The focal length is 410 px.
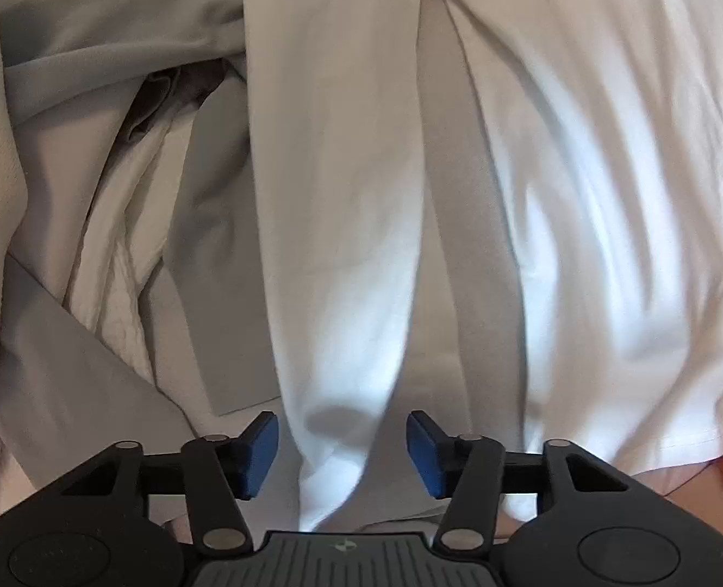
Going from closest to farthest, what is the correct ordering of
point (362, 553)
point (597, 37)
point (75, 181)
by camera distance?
point (362, 553)
point (75, 181)
point (597, 37)

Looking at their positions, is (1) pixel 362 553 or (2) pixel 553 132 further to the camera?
(2) pixel 553 132

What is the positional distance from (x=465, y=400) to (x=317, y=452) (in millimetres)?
67

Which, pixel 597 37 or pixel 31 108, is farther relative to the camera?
pixel 597 37

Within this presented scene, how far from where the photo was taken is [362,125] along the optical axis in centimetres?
16.3

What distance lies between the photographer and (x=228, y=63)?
0.519 ft

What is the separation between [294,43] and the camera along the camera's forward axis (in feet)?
0.51

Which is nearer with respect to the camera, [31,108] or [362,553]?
[362,553]

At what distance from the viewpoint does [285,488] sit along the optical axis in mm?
173

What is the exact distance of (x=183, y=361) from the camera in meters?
0.18

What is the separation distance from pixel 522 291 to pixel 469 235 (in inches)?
1.34

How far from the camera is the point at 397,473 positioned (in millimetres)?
171

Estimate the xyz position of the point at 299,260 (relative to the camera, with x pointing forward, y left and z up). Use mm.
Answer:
(155, 23, 13)

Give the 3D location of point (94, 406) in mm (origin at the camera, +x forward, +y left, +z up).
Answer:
(157, 124, -50)

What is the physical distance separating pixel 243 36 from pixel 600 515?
197mm

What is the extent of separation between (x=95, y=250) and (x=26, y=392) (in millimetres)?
79

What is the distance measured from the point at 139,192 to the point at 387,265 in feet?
0.39

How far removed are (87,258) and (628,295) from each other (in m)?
0.25

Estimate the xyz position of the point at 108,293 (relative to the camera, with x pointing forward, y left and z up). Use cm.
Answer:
(16.3, 11.5, 0.3)

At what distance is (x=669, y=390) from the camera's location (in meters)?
0.17

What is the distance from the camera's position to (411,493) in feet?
0.56

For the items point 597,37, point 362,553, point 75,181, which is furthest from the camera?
point 597,37

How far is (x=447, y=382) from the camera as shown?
171mm
